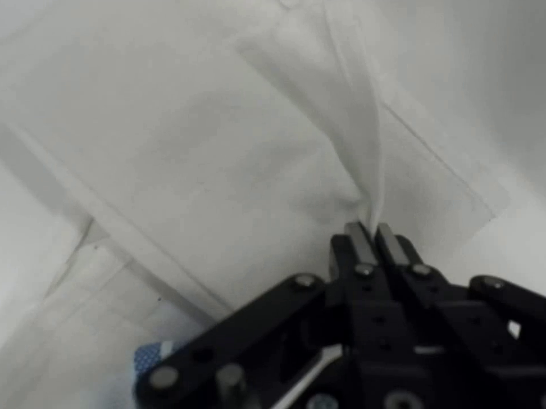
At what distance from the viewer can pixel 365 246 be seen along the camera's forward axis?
0.479 ft

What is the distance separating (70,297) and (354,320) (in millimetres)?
136

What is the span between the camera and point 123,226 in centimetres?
17.3

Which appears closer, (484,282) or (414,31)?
(484,282)

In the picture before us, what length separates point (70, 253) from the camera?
0.613 feet

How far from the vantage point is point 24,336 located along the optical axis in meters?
0.183

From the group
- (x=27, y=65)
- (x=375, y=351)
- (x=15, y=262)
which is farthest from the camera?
(x=15, y=262)

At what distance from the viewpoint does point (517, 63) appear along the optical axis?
0.670 feet

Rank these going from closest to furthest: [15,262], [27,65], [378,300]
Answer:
[378,300] → [27,65] → [15,262]

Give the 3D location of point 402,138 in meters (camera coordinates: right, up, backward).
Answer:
(0.053, 0.027, -0.169)

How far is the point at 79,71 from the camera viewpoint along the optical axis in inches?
6.50

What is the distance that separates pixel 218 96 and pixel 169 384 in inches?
4.52

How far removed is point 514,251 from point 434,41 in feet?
0.398

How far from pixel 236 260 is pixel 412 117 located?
0.094 m

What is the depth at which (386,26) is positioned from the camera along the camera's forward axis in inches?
7.65

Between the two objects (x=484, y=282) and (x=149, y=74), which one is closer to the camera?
(x=484, y=282)

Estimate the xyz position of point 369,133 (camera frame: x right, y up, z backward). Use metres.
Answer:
(0.039, 0.028, -0.166)

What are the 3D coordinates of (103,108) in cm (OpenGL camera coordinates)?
(-6.7, 3.8, -16.7)

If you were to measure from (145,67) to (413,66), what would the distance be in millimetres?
123

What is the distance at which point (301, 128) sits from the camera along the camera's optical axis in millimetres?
169

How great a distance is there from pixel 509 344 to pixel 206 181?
0.402ft

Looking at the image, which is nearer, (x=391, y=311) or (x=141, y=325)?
(x=391, y=311)

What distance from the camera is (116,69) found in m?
0.165
